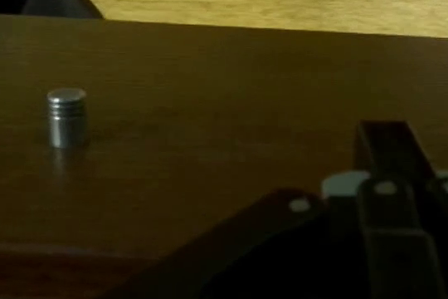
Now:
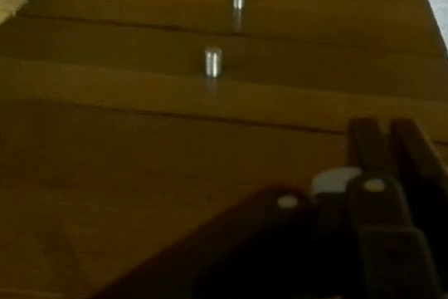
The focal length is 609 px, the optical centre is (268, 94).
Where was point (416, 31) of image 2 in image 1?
hidden
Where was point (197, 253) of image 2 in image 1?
on the gripper
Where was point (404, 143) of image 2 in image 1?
on the gripper
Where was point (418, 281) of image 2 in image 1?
on the gripper
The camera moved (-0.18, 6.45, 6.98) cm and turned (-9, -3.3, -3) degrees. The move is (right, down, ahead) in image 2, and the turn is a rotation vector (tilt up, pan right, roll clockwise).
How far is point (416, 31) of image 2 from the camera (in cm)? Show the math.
In image 1: hidden, so can't triangulate
Estimated depth ≈ 52.6 cm
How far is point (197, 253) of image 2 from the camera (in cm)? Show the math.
In image 1: it moves with the camera, so can't triangulate
Estimated depth ≈ 10.5 cm
